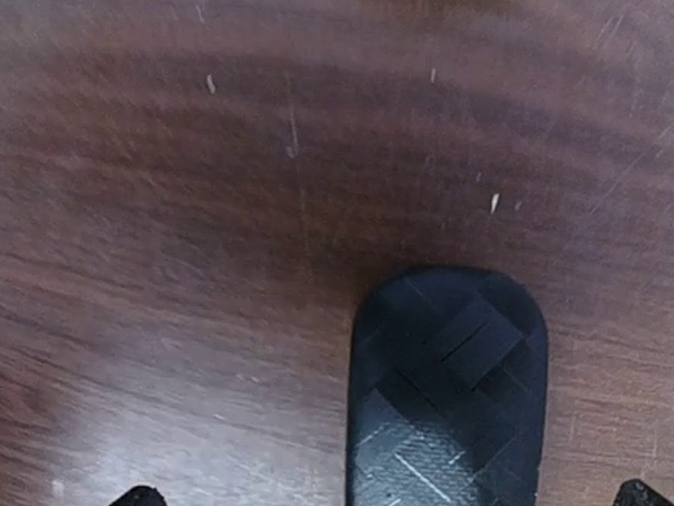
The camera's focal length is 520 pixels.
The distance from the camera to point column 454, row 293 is 0.145 meters.
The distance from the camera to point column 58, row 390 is 0.171 meters.
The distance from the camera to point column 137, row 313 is 0.172 meters.
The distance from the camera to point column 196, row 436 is 0.172 meters.
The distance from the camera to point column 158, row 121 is 0.171 meters.
